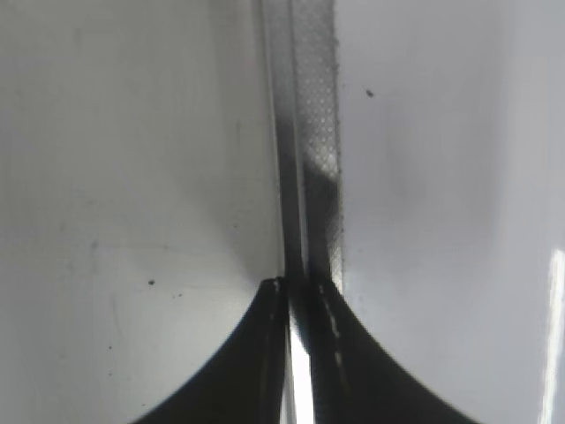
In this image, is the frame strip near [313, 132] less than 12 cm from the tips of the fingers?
yes
